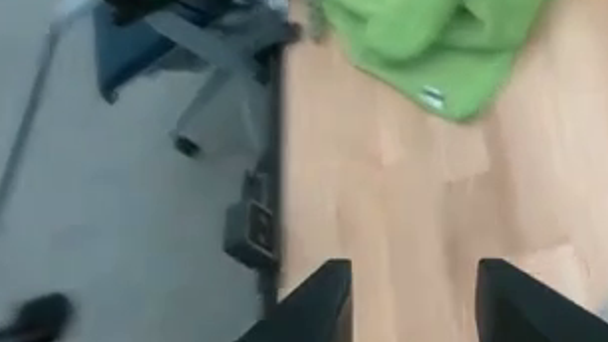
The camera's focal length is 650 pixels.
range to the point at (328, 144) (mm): 614
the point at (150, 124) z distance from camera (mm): 2276
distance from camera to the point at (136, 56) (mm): 1607
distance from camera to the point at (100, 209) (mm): 2188
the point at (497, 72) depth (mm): 542
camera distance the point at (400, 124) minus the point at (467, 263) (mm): 102
